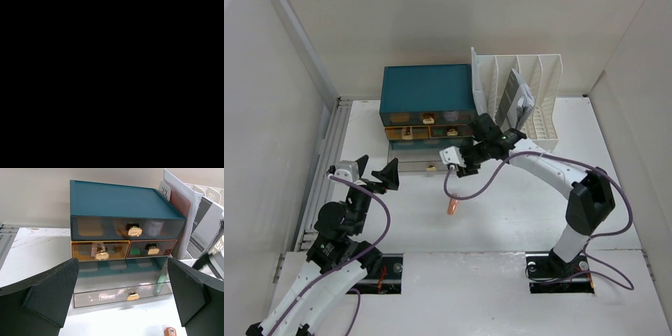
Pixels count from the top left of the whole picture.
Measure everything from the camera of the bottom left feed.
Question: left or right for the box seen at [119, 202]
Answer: left

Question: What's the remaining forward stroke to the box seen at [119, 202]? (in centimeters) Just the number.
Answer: 30.2

